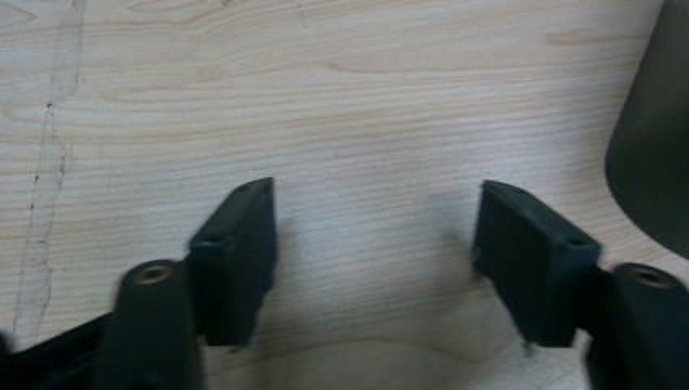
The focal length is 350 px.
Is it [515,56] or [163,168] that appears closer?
[163,168]

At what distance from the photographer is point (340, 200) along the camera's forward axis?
0.11 metres

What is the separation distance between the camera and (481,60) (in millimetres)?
138

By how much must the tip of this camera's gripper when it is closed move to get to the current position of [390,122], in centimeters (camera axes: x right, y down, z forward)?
(0.6, -3.2, 1.3)

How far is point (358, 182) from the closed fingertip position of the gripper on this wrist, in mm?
12

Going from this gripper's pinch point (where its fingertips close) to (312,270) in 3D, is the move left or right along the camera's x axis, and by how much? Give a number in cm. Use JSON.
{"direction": "left", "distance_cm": 1.9}

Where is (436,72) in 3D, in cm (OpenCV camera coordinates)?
(3.6, -4.7, 13.5)

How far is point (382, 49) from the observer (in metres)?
0.14

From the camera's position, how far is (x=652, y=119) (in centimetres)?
11.0

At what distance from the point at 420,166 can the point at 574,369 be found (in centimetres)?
7.1

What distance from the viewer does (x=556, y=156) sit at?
120mm

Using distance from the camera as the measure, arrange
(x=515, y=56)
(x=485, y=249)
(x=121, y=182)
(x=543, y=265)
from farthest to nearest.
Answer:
(x=515, y=56) → (x=121, y=182) → (x=485, y=249) → (x=543, y=265)

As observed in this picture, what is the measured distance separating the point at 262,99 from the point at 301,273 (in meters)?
0.07

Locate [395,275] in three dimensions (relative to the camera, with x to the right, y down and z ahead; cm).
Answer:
(1.5, 2.4, 10.3)

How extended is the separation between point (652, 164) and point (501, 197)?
0.201 ft

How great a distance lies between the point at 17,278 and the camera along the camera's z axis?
0.334 feet

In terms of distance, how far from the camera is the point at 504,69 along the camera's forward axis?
136 mm

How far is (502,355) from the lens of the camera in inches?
3.68

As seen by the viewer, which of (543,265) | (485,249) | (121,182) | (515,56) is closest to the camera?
(543,265)

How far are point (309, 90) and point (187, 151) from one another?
49mm

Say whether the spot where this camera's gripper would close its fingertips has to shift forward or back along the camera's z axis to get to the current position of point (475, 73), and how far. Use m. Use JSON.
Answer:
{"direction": "forward", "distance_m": 0.023}

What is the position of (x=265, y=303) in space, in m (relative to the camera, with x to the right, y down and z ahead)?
(-0.022, 0.031, 0.099)

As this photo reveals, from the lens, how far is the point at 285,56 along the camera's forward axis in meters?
0.14

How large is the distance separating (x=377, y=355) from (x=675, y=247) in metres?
0.09

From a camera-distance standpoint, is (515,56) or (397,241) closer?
(397,241)

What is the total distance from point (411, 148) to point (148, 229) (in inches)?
3.49

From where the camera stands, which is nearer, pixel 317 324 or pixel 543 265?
pixel 543 265
